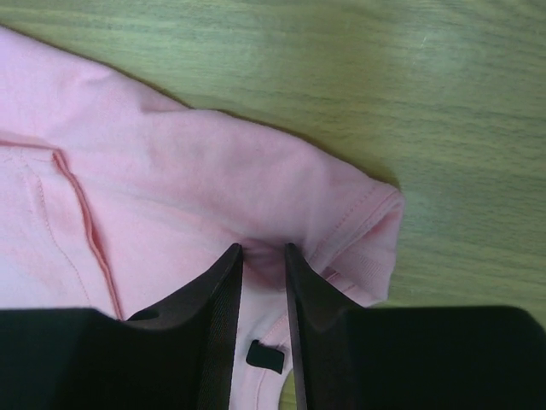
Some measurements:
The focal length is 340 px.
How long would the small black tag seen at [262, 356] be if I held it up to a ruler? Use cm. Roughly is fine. Roughly 2 centimeters.
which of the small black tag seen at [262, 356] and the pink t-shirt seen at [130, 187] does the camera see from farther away The small black tag, I'd say.
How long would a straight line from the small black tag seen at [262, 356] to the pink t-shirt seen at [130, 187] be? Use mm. Just about 108 millimeters.
